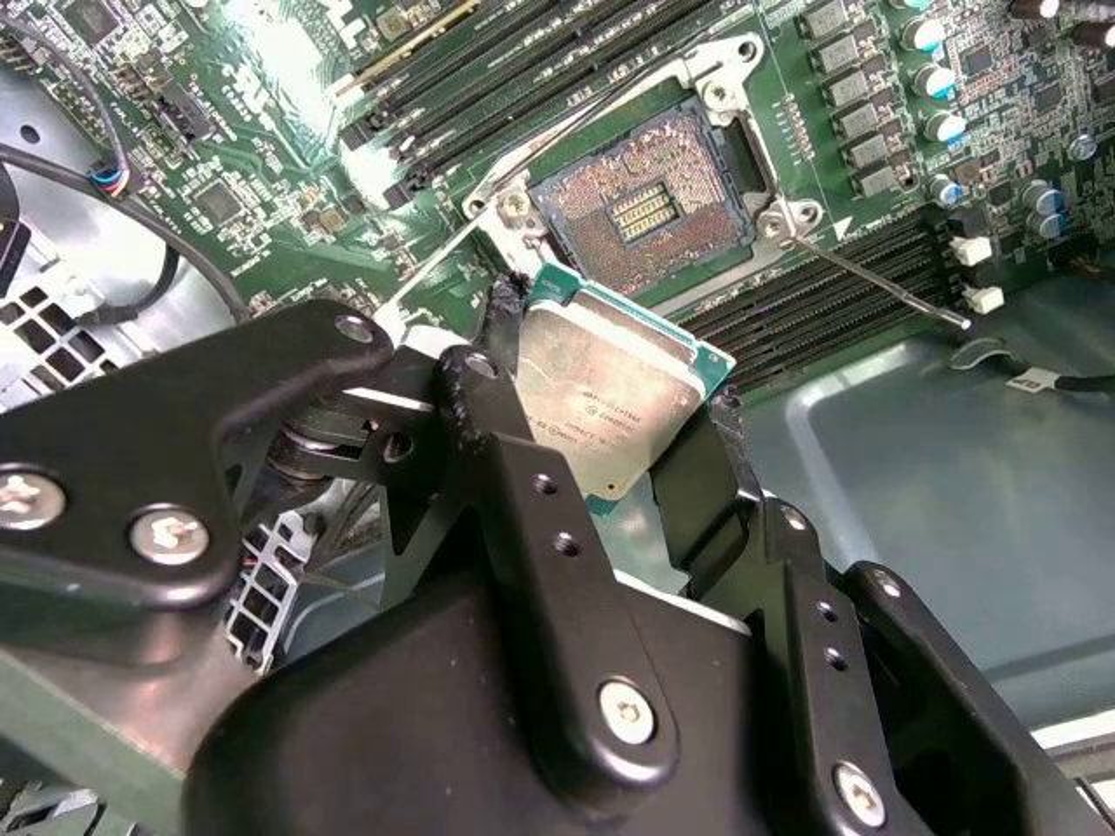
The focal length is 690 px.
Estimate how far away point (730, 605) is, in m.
0.11
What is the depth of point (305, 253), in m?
0.24
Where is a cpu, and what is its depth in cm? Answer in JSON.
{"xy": [610, 392], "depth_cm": 14.5}
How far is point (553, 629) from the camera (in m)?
0.07
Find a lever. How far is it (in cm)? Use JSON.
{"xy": [880, 283], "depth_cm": 19.8}
